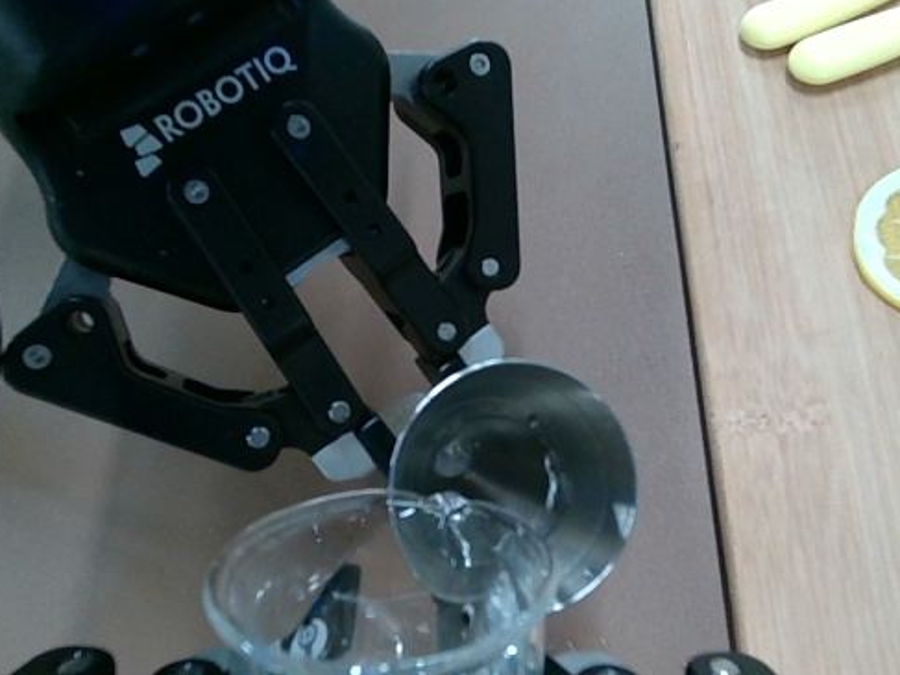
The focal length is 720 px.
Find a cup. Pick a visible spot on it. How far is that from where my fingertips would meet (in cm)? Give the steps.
Where the fingertips would meet: at (417, 615), depth ≈ 16.4 cm
Cup: at (389, 664), depth ≈ 10.6 cm
Forward = object depth - fingertip depth = 10.6 - 16.4 = -5.8 cm
Right of the fingertips ≈ -0.1 cm
Down from the fingertips ≈ -1.3 cm
Distance = sqrt(forward^2 + right^2 + down^2) = sqrt((-5.8)^2 + (-0.1)^2 + (-1.3)^2) = 5.9 cm
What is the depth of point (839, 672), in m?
0.192
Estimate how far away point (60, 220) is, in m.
0.139
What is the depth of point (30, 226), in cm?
38.1
